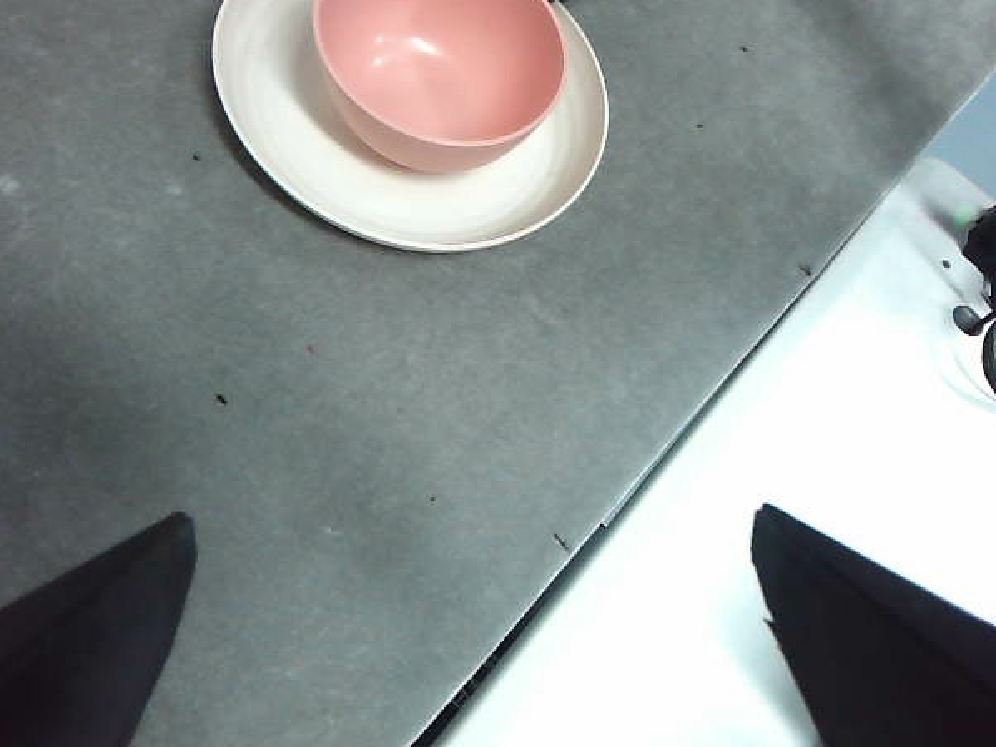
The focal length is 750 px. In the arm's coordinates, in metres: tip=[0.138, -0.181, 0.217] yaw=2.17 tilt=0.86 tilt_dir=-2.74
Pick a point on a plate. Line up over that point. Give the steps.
Plate: at (285, 118)
Where the gripper would land: (373, 655)
Gap right in the picture ≈ -0.058 m
Gap up in the picture ≈ 0.244 m
Picture right, in the arm's axes = (cos(yaw), sin(yaw)) = (cos(2.17), sin(2.17)) = (-0.564, 0.826)
Picture up, in the arm's axes = (-sin(yaw), cos(yaw)) = (-0.826, -0.564)
Move = gap right × picture right + gap up × picture up = -0.058 × (-0.564, 0.826) + 0.244 × (-0.826, -0.564) = (-0.169, -0.186) m
Target = tip + move = (0.138, -0.181) + (-0.169, -0.186) = (-0.031, -0.367) m
Distance to move = √((-0.169)² + (-0.186)²) = 0.251 m
Already lined up (within 0.02 m)? 0.251 ≥ 0.02, so no
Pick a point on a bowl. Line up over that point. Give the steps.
Bowl: at (439, 44)
Where the gripper would land: (373, 655)
Gap right in the picture ≈ 0.018 m
Gap up in the picture ≈ 0.310 m
Picture right, in the arm's axes = (cos(yaw), sin(yaw)) = (cos(2.17), sin(2.17)) = (-0.564, 0.826)
Picture up, in the arm's axes = (-sin(yaw), cos(yaw)) = (-0.826, -0.564)
Move = gap right × picture right + gap up × picture up = 0.018 × (-0.564, 0.826) + 0.310 × (-0.826, -0.564) = (-0.266, -0.160) m
Target = tip + move = (0.138, -0.181) + (-0.266, -0.160) = (-0.128, -0.341) m
Distance to move = √((-0.266)² + (-0.160)²) = 0.310 m
Already lined up (within 0.02 m)? 0.310 ≥ 0.02, so no
